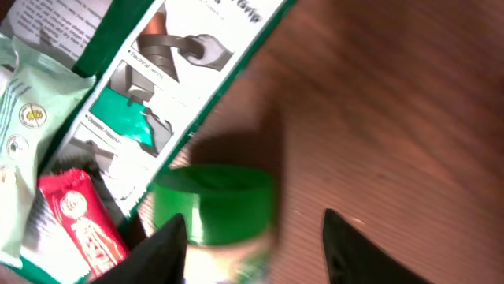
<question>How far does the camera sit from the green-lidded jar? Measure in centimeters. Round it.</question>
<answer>around 12cm</answer>
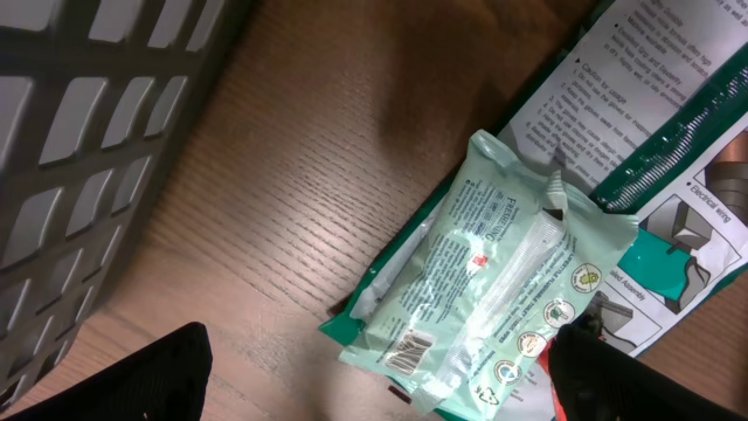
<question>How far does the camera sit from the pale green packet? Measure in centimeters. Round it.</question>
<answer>around 17cm</answer>
